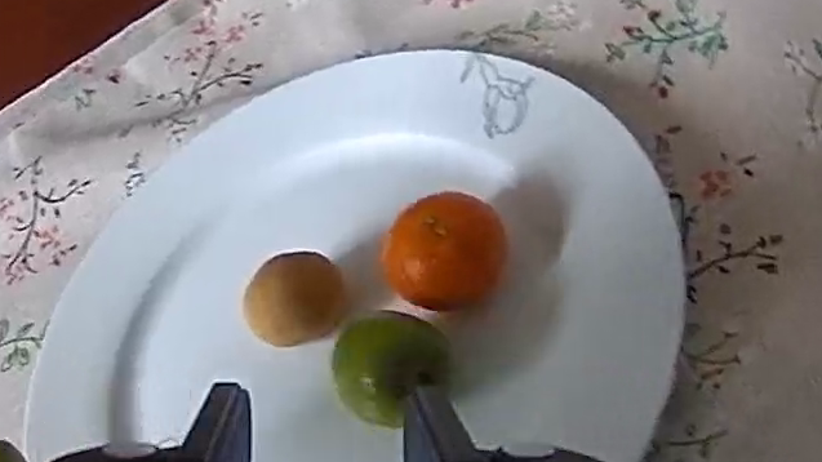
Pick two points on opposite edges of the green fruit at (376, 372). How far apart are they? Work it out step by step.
Real size ≈ 3.0 cm
Edges: (343, 403), (429, 324)
Size in pixels = √((429 - 343)² + (403 - 324)²) = 117 px
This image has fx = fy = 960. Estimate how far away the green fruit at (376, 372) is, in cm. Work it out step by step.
Depth = focal length × real size / size in pixels = 960 × 3.0 / 117 = 24.6 cm
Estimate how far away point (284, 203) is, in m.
0.322
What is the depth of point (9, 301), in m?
0.363
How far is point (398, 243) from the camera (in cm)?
25.8
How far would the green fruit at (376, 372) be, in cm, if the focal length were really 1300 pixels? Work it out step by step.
Depth = focal length × real size / size in pixels = 1300 × 3.0 / 117 = 33.3 cm
